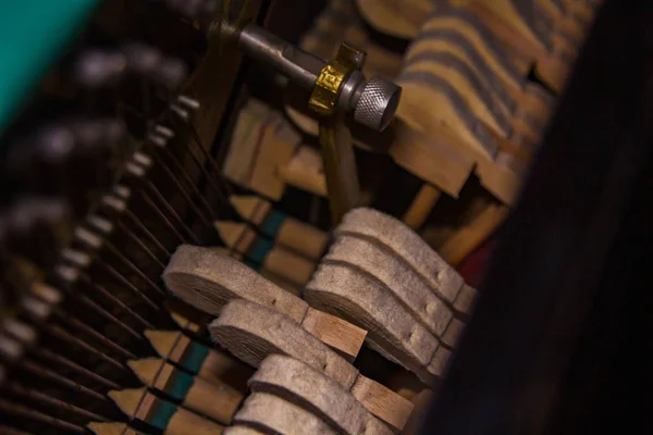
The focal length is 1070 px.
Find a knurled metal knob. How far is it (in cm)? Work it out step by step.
Pixel: (378, 103)
Endpoints: (366, 125), (389, 82)
Span in the image = √((389 − 366)² + (125 − 82)²) = 49 px
Physical span ≈ 1.4 cm
Distance from the camera = focal length × physical span ÷ span in the image = 1070 × 1.4 ÷ 49 = 30.6 cm
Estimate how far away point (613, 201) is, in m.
0.262
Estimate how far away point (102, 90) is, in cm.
25.6
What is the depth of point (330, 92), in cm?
30.6
